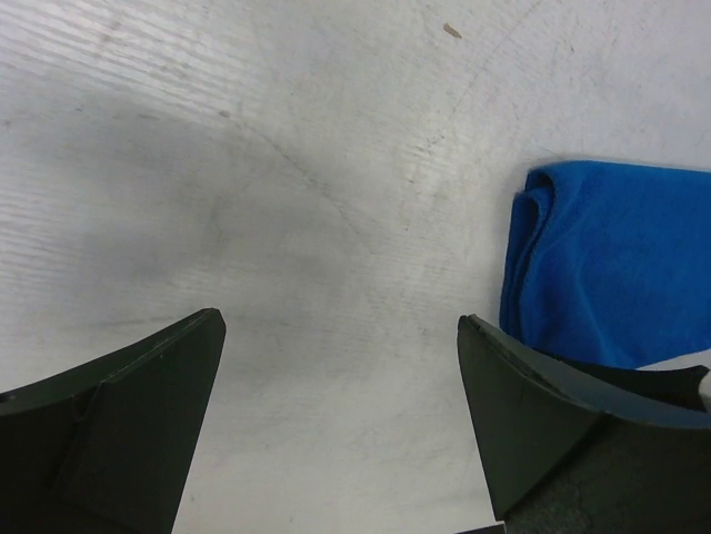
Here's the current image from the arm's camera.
From the viewpoint of this photo, point 304,442 is 0.264 meters away.
The distance from the camera to point 46,264 is 0.172 meters.
Between point 703,132 and point 490,137, the one closer to the camera is point 490,137.
